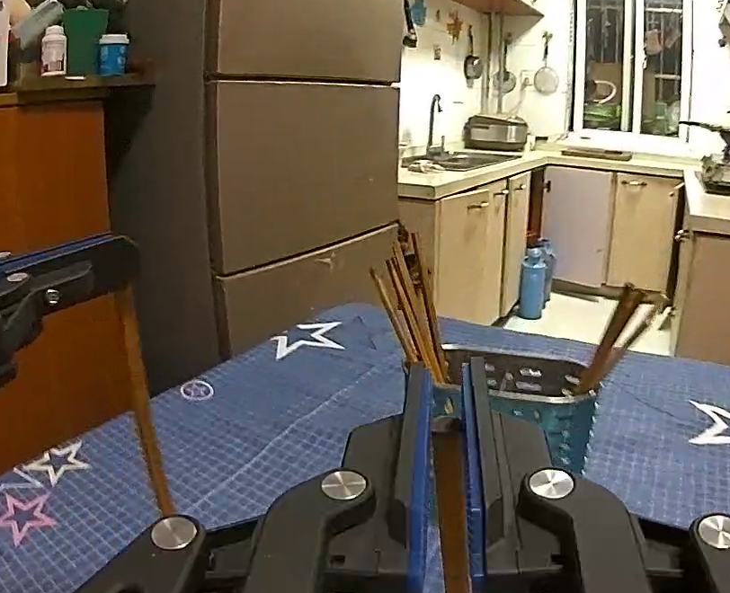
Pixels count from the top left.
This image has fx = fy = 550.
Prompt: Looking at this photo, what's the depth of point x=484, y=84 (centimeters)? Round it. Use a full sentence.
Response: The estimated depth of point x=484, y=84 from the camera is 324 cm.

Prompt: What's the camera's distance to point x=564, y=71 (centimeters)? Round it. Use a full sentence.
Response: Point x=564, y=71 has a depth from the camera of 309 cm.

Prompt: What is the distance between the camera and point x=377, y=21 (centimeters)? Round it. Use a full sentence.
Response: Relative to the camera, point x=377, y=21 sits at a depth of 115 cm.

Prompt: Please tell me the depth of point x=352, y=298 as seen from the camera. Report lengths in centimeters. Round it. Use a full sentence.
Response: Point x=352, y=298 is at a depth of 129 cm.

